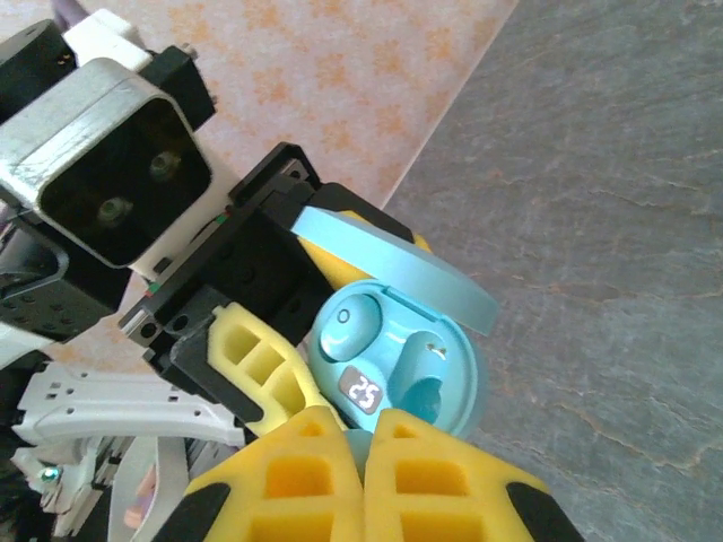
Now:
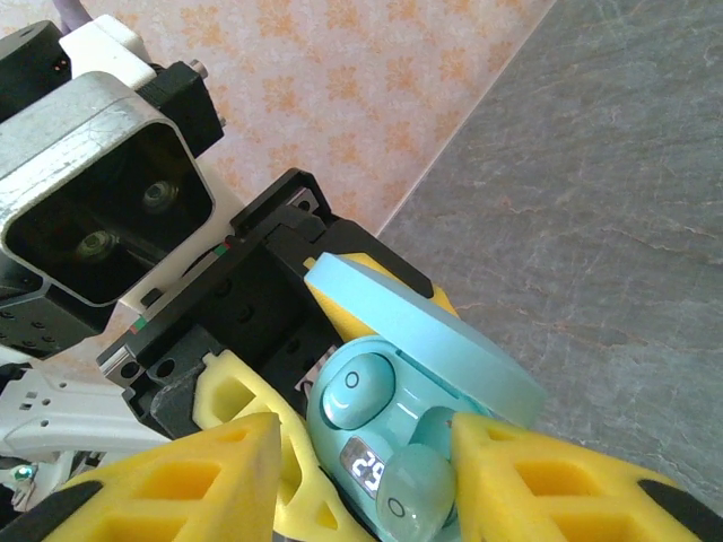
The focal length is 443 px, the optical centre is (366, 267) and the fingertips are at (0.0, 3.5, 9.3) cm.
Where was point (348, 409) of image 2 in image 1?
[342, 343]
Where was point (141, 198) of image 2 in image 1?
[148, 168]
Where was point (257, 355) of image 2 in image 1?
[262, 311]
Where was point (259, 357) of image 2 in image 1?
[264, 313]
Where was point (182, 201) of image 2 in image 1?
[184, 170]
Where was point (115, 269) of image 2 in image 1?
[130, 235]
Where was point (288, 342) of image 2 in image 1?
[290, 302]
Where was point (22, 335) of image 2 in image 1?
[42, 319]
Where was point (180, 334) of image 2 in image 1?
[191, 293]
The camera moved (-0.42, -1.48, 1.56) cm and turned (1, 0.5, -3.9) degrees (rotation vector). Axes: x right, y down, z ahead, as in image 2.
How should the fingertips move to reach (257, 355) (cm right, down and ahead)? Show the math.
Match in image 1: (262, 311)
Lens distortion: small
Without the rotation = (262, 311) rotated by (-1, -0.5, 3.9) degrees = (255, 312)
Shift in y = 312 − 355 = -43 px
Pixels from centre = 312 − 267 = 45 px
Depth = (focal length × move down − pixels from centre × move ahead) / shift = (443 × (-1.48) − 45 × 1.56) / (-43) = (-655.64 − 70.2) / (-43) = -725.84 / (-43) = 16.9 cm
Right of the camera = (x − centre x) × depth / focal length = (257 − 366) × 16.9 / 443 = -4.2 cm
Down from the camera = (y − centre y) × depth / focal length = (355 − 267) × 16.9 / 443 = 3.4 cm
Offset = (right, down, depth) − fingertips = (-4.2, 3.4, 16.9) − (0.0, 3.5, 9.3) = (-4.2, -0.1, 7.6) cm
Between the fingers? no
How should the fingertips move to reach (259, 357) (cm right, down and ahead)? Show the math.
Match in image 1: (264, 313)
Lens distortion: small
Without the rotation = (264, 313) rotated by (-1, -0.5, 3.9) degrees = (257, 314)
Shift in y = 314 − 357 = -43 px
Pixels from centre = 314 − 267 = 47 px
Depth = (focal length × move down − pixels from centre × move ahead) / shift = (443 × (-1.48) − 47 × 1.56) / (-43) = (-655.64 − 73.32) / (-43) = -728.96 / (-43) = 17.0 cm
Right of the camera = (x − centre x) × depth / focal length = (259 − 366) × 17.0 / 443 = -4.1 cm
Down from the camera = (y − centre y) × depth / focal length = (357 − 267) × 17.0 / 443 = 3.5 cm
Offset = (right, down, depth) − fingertips = (-4.1, 3.5, 17.0) − (0.0, 3.5, 9.3) = (-4.1, 0.0, 7.7) cm
Between the fingers? no
